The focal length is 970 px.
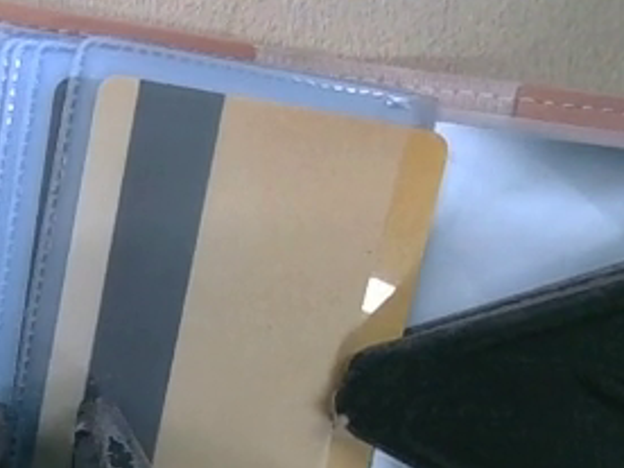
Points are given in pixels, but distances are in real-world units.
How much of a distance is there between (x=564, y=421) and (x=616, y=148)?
58 millimetres

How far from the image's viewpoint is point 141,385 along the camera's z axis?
0.15m

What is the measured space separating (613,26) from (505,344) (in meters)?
0.07

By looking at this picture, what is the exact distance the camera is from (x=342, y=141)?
156 mm

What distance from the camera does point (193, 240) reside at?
0.15 meters

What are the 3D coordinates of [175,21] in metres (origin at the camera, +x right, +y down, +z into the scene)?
(-0.022, -0.034, 0.157)

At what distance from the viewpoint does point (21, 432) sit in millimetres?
148

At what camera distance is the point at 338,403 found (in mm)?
157

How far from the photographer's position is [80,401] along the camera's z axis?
0.489 ft

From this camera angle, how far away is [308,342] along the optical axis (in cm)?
15.8

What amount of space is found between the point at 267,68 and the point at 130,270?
4.0 cm

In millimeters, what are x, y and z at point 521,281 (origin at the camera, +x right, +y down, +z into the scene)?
(34, 8, 177)

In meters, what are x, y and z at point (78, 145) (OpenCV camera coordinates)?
(-0.036, -0.014, 0.146)

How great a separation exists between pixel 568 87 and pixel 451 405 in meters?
0.06

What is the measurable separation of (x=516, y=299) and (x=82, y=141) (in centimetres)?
6.8

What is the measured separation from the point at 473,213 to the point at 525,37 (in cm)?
3.1

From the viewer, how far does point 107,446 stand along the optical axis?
11.6cm

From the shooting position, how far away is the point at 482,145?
0.17m
